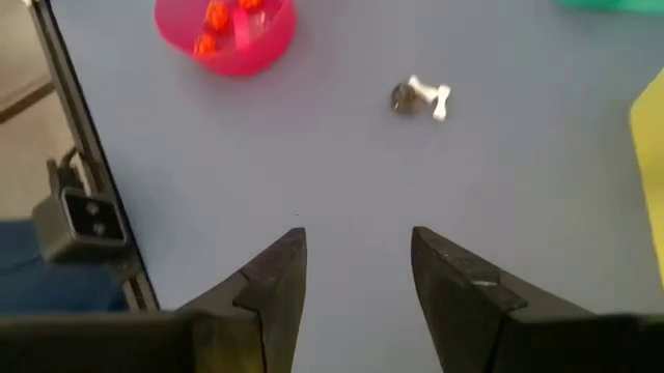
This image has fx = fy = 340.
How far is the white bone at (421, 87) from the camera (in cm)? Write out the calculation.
Physical size ≈ 2.5 cm
Edges: (410, 78), (435, 98)
Size in pixels = sqrt((435 - 410)^2 + (98 - 78)^2) = 32 px
Distance from the camera = focal length * physical size / size in pixels = 340 * 2.5 / 32 = 26.6 cm
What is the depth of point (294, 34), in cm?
29.8
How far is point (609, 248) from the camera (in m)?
0.20
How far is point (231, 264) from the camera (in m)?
0.25
